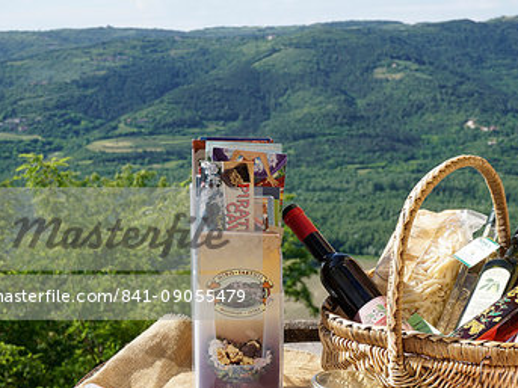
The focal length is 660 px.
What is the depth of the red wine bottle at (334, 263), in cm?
100.3
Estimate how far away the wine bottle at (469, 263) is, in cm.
105.7
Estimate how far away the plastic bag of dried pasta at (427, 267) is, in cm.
107.8
